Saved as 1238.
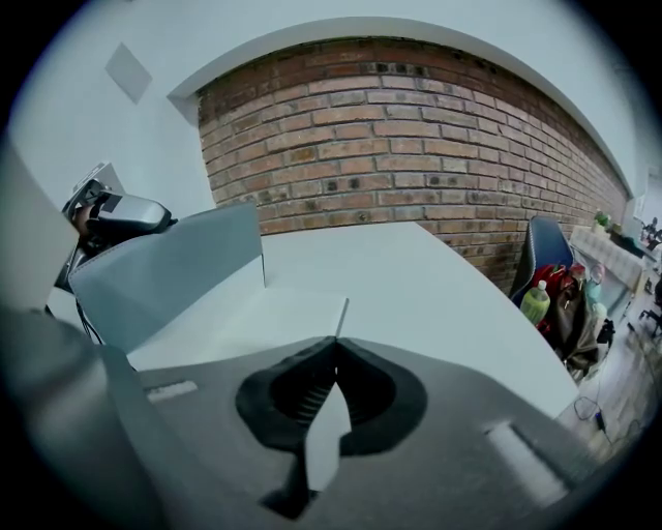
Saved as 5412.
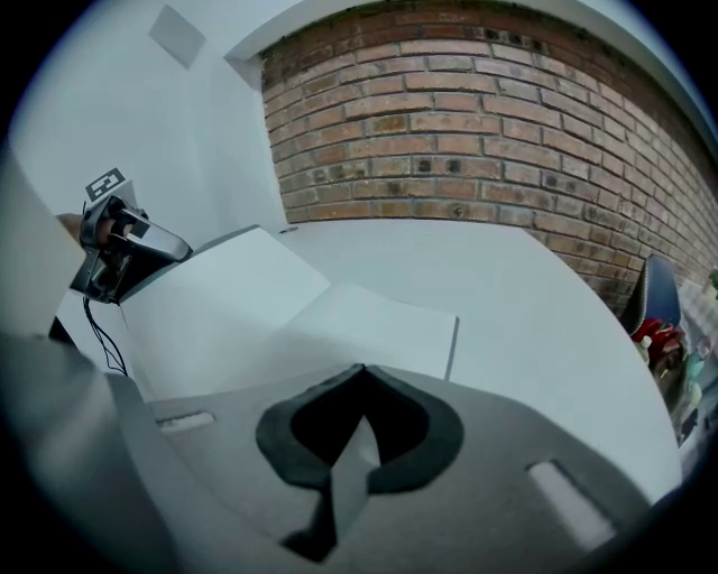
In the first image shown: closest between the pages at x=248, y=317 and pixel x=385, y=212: pages at x=248, y=317
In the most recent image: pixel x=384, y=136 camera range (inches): 15
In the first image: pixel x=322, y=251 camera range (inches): 16
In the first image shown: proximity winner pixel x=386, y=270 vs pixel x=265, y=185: pixel x=386, y=270
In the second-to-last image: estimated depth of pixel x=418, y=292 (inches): 9
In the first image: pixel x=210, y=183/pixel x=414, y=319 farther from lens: pixel x=210, y=183
